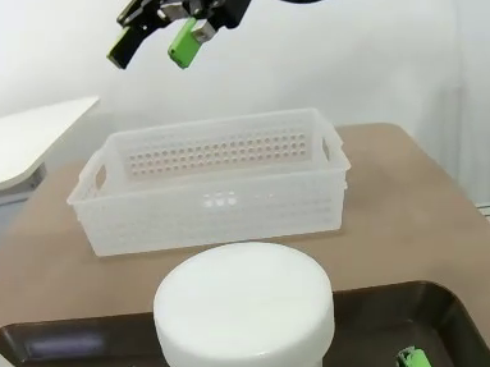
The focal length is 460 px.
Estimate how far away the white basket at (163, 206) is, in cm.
46.2
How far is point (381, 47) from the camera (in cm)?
125.5
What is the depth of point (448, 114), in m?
1.36
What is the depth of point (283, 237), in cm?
48.6
